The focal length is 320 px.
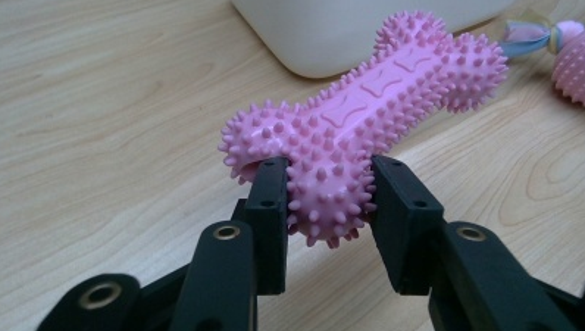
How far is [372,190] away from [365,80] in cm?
4.6

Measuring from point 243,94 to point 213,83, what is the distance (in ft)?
0.09

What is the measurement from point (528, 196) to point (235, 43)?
245 millimetres

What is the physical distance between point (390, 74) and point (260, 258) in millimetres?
83

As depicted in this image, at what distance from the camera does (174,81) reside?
24.6cm

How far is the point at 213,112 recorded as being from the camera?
22.9cm

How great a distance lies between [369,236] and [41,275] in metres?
0.17

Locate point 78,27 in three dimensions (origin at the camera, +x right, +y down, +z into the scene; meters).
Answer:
(-0.190, -0.123, 0.285)

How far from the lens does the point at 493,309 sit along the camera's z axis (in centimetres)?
4.9

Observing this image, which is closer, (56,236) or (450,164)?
(56,236)

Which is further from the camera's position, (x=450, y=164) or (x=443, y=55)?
(x=450, y=164)

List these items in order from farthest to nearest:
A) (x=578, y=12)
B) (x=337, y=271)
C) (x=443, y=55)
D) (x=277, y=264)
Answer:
(x=578, y=12) → (x=337, y=271) → (x=443, y=55) → (x=277, y=264)

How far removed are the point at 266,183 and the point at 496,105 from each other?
231mm

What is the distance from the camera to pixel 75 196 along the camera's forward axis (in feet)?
0.62

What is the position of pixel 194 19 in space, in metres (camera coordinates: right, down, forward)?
(-0.090, -0.135, 0.294)

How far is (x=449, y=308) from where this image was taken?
68 mm

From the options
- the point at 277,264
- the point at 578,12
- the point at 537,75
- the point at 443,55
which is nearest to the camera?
the point at 277,264

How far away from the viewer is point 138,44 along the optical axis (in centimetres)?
27.1

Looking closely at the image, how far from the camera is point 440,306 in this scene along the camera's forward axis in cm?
7.0

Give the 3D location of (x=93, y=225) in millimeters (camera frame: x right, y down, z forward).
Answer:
(-111, 34, 180)

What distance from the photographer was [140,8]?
30.4 centimetres

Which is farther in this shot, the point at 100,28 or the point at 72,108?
the point at 100,28

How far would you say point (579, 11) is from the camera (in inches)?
12.44
